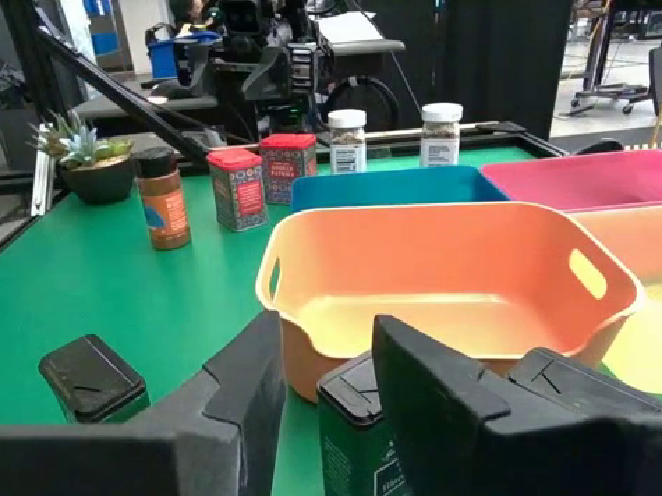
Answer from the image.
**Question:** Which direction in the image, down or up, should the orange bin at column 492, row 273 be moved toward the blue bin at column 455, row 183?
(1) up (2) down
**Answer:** (1) up

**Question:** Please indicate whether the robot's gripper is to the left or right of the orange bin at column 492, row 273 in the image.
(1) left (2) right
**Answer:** (1) left

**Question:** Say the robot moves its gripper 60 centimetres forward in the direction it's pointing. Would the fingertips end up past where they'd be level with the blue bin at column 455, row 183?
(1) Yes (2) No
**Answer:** (1) Yes

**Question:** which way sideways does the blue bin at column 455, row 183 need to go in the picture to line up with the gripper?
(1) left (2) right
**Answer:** (1) left

